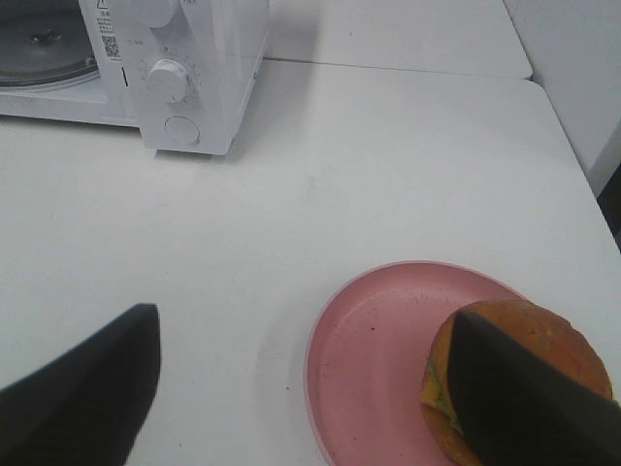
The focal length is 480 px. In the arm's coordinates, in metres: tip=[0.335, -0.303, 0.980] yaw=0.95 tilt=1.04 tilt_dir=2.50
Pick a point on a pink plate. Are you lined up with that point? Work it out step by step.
Pink plate: pixel (375, 365)
Going straight down, the gripper lands: below the picture
Gap right in the picture: about 0.063 m
Gap up in the picture: about 0.092 m
Picture right, in the arm's axes = (cos(yaw), sin(yaw)) = (cos(0.95), sin(0.95)) = (0.582, 0.813)
Picture up, in the arm's axes = (-sin(yaw), cos(yaw)) = (-0.813, 0.582)
Move = gap right * picture right + gap up * picture up = 0.063 * (0.582, 0.813) + 0.092 * (-0.813, 0.582) = (-0.038, 0.105) m
Target = tip + move = (0.335, -0.303) + (-0.038, 0.105) = (0.297, -0.198) m
Distance to move = sqrt((-0.038)^2 + 0.105^2) = 0.112 m
Lined up (within 0.02 m)? 0.112 >= 0.02, so no
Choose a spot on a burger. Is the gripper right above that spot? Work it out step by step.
Burger: pixel (545, 336)
Going straight down, the gripper lands: below the picture
Gap right in the picture: about 0.145 m
Gap up in the picture: about 0.069 m
Picture right, in the arm's axes = (cos(yaw), sin(yaw)) = (cos(0.95), sin(0.95)) = (0.582, 0.813)
Picture up, in the arm's axes = (-sin(yaw), cos(yaw)) = (-0.813, 0.582)
Move = gap right * picture right + gap up * picture up = 0.145 * (0.582, 0.813) + 0.069 * (-0.813, 0.582) = (0.028, 0.158) m
Target = tip + move = (0.335, -0.303) + (0.028, 0.158) = (0.363, -0.145) m
Distance to move = sqrt(0.028^2 + 0.158^2) = 0.160 m
Lined up (within 0.02 m)? 0.160 >= 0.02, so no
